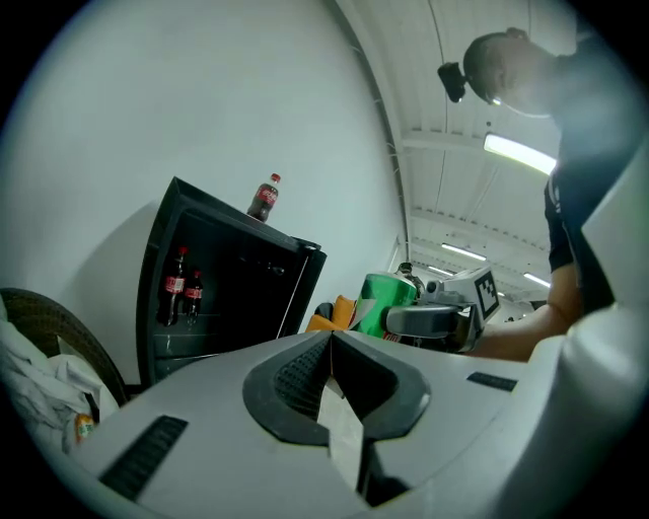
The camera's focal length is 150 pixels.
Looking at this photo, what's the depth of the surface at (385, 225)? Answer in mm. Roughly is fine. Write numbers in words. two thousand three hundred twenty-six millimetres
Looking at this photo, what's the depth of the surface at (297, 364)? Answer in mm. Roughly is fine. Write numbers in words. seventy-four millimetres
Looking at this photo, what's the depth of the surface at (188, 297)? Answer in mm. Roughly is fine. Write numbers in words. three hundred ninety-one millimetres
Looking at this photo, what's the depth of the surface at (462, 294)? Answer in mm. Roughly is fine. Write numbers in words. one hundred fifty-eight millimetres
